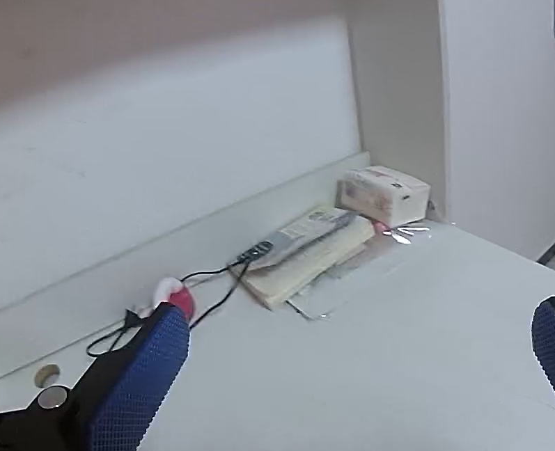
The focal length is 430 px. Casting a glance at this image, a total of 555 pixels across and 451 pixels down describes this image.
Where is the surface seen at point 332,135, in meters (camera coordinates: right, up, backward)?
(0.097, 0.162, -0.754)

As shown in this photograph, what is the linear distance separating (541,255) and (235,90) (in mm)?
1463

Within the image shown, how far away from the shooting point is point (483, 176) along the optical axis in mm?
1077

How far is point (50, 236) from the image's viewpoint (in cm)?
55.9

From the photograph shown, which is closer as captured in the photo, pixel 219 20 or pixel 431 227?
pixel 219 20

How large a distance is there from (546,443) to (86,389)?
1.403ft

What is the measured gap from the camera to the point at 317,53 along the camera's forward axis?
678 millimetres

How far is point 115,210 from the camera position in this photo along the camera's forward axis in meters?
0.60

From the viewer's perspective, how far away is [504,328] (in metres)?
0.47

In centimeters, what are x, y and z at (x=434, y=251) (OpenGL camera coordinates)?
(24.5, -4.4, -64.2)

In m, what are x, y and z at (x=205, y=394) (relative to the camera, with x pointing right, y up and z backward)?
(-0.094, -0.206, -0.491)

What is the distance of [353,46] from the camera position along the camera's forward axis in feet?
2.29

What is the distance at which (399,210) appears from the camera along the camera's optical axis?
0.66m

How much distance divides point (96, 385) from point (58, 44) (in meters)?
0.54

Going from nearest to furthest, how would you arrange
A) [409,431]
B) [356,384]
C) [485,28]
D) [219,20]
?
[409,431], [356,384], [219,20], [485,28]

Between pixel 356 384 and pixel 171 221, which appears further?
pixel 171 221

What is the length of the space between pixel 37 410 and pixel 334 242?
584 mm

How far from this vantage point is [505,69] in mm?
975

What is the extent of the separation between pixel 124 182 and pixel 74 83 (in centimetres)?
15.9

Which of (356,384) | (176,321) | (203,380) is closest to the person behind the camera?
(176,321)

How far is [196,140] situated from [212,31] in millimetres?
164

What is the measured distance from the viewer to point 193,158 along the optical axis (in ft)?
2.09

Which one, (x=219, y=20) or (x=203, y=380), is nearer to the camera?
(x=203, y=380)
